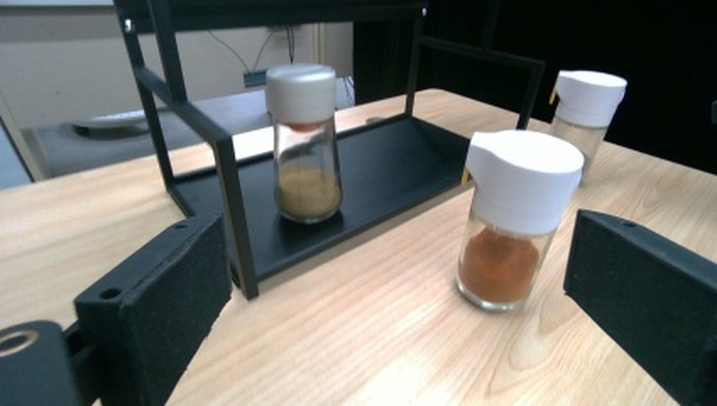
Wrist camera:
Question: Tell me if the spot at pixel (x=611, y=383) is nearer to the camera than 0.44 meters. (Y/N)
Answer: Y

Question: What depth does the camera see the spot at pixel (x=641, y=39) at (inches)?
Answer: 29.3 inches

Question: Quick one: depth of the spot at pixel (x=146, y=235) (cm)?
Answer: 36.5 centimeters

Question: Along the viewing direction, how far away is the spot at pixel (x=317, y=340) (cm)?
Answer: 27.4 centimeters

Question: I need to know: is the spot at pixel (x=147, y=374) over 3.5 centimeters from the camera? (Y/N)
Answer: Y

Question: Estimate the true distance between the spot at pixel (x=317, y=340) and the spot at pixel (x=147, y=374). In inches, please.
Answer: 8.9 inches

